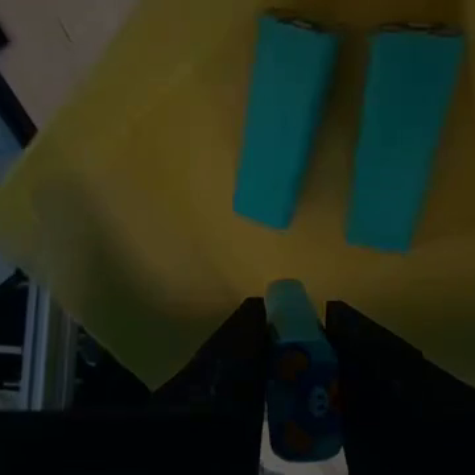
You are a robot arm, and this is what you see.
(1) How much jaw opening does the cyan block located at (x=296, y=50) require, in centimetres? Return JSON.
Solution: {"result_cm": 2.3}
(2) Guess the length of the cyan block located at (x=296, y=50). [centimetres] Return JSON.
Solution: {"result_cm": 6.9}
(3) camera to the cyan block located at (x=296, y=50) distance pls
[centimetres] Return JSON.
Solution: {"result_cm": 12.5}
